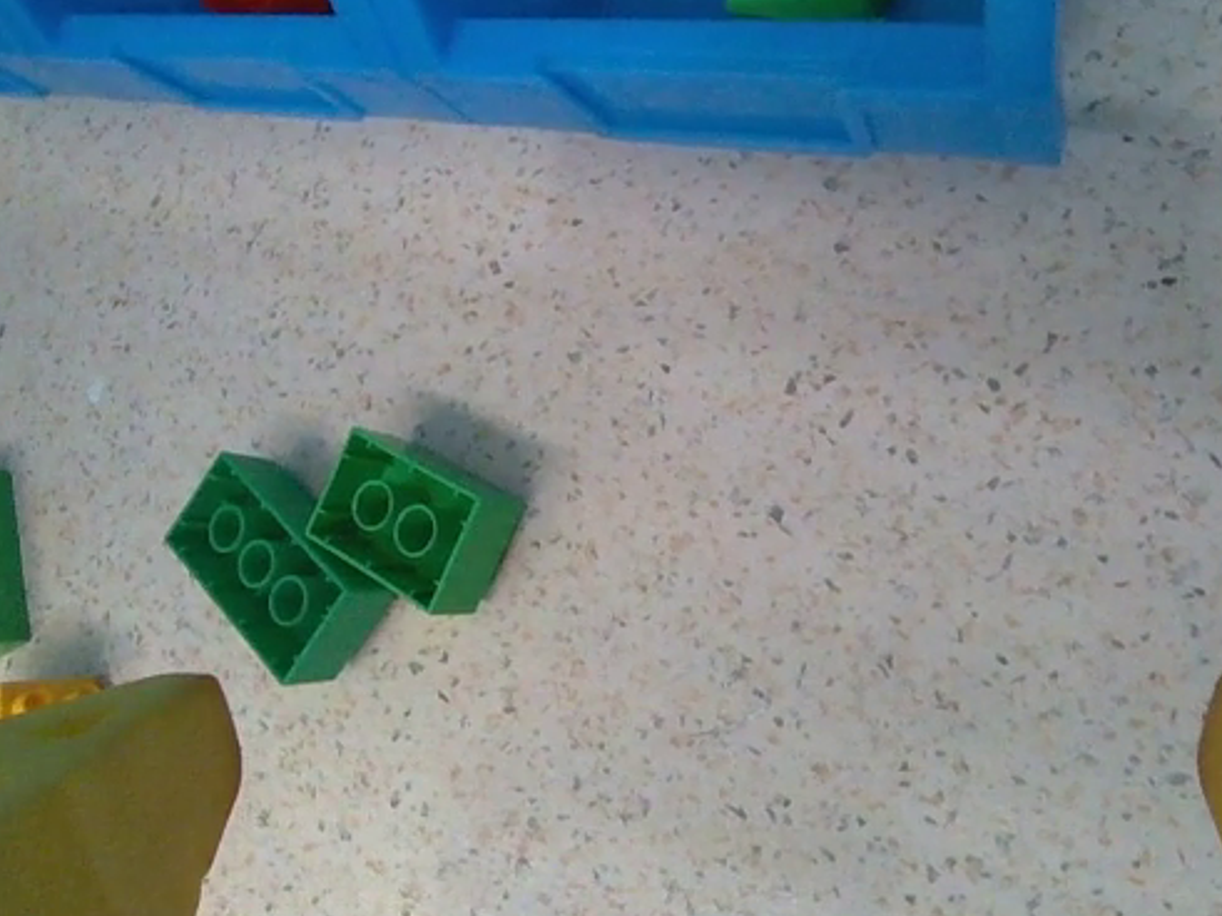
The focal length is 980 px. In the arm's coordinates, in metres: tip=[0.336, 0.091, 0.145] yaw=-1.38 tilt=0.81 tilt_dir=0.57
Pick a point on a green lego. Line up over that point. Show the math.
Green lego: pixel (401, 514)
Going straight down, the gripper lands at: (936, 674)
Gap right in the image ≈ -0.129 m
Gap up in the image ≈ 0.039 m
Image right, in the arm's axes = (cos(yaw), sin(yaw)) = (cos(-1.38), sin(-1.38)) = (0.190, -0.982)
Image up, in the arm's axes = (-sin(yaw), cos(yaw)) = (0.982, 0.190)
Move = gap right × image right + gap up × image up = -0.129 × (0.190, -0.982) + 0.039 × (0.982, 0.190) = (0.014, 0.134) m
Goal = tip + move = (0.336, 0.091) + (0.014, 0.134) = (0.350, 0.225) m
Length of the move = √(0.014² + 0.134²) = 0.135 m
Already lined up (within 0.02 m)? 0.135 ≥ 0.02, so no
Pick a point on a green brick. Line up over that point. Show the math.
Green brick: pixel (302, 606)
Going straight down, the gripper lands at: (936, 674)
Gap right in the image ≈ -0.167 m
Gap up in the image ≈ 0.017 m
Image right, in the arm's axes = (cos(yaw), sin(yaw)) = (cos(-1.38), sin(-1.38)) = (0.190, -0.982)
Image up, in the arm's axes = (-sin(yaw), cos(yaw)) = (0.982, 0.190)
Move = gap right × image right + gap up × image up = -0.167 × (0.190, -0.982) + 0.017 × (0.982, 0.190) = (-0.015, 0.167) m
Goal = tip + move = (0.336, 0.091) + (-0.015, 0.167) = (0.321, 0.258) m
Length of the move = √((-0.015)² + 0.167²) = 0.168 m
Already lined up (within 0.02 m)? 0.168 ≥ 0.02, so no
